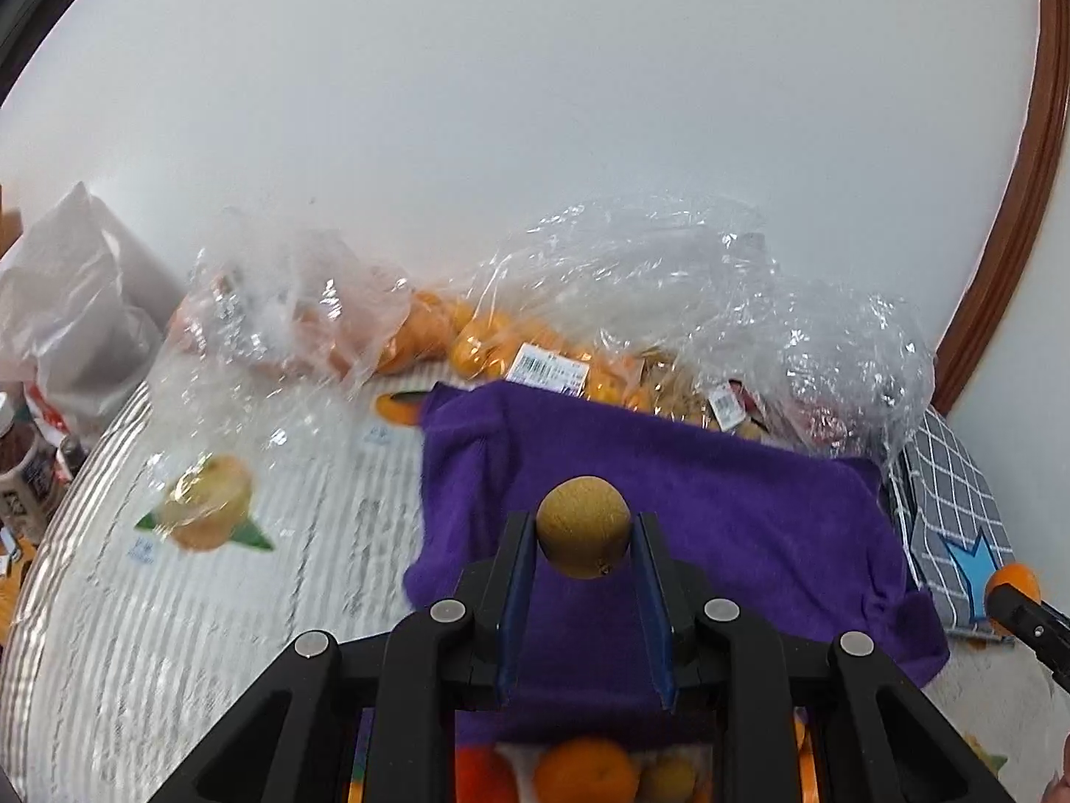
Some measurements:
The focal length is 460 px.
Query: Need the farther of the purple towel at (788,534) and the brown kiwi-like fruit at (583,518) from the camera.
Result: The purple towel.
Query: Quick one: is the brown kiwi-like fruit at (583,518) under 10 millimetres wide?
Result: No.
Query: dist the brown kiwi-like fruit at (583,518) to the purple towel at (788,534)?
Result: 260 millimetres.
